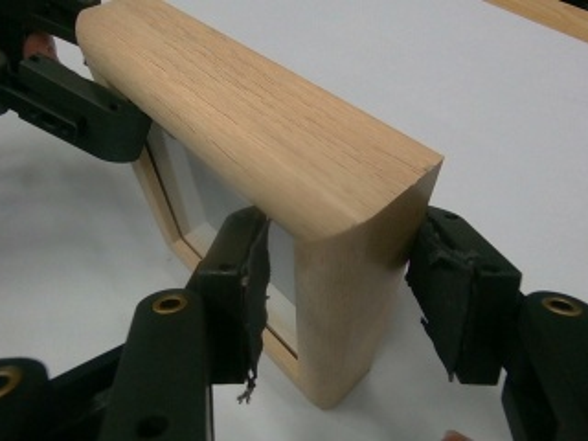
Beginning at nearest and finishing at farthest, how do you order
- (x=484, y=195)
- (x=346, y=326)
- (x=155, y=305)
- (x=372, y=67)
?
1. (x=155, y=305)
2. (x=346, y=326)
3. (x=484, y=195)
4. (x=372, y=67)

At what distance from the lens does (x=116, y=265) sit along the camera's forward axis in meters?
0.213

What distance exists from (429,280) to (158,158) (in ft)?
0.368

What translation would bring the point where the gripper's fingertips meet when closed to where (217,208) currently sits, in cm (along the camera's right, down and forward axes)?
(-3.5, -1.0, 1.5)

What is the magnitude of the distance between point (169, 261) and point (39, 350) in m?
0.070

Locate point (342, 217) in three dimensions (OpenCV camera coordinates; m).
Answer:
(0.009, 0.000, 0.070)

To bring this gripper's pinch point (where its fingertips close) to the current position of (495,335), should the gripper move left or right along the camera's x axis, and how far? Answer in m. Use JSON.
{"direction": "right", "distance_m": 0.027}

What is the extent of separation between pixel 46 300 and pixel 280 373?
12.5 cm

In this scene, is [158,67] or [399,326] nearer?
[158,67]

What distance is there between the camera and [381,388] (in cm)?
16.7

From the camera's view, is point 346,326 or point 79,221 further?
point 79,221

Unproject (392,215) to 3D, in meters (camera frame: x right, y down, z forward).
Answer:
(0.019, -0.001, 0.076)

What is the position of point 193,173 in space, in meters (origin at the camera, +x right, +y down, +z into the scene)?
(-0.031, -0.015, 0.125)

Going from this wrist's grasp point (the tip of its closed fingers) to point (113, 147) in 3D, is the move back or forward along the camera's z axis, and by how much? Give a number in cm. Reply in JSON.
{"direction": "forward", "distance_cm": 2.6}

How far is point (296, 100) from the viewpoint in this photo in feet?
0.294

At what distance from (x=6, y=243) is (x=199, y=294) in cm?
21.3

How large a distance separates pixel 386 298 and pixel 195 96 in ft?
0.236

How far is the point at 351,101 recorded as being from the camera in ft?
0.941

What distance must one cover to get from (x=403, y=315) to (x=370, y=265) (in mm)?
115

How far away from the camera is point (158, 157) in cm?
15.3

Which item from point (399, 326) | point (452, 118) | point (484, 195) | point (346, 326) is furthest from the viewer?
point (452, 118)

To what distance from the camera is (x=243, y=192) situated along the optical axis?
8.3 centimetres

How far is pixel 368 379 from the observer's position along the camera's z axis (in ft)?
0.555

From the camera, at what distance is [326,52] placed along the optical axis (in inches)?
13.01

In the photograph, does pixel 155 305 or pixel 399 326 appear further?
pixel 399 326

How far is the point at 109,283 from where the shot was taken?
20.6 centimetres

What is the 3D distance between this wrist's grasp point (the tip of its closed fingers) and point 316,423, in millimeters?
89
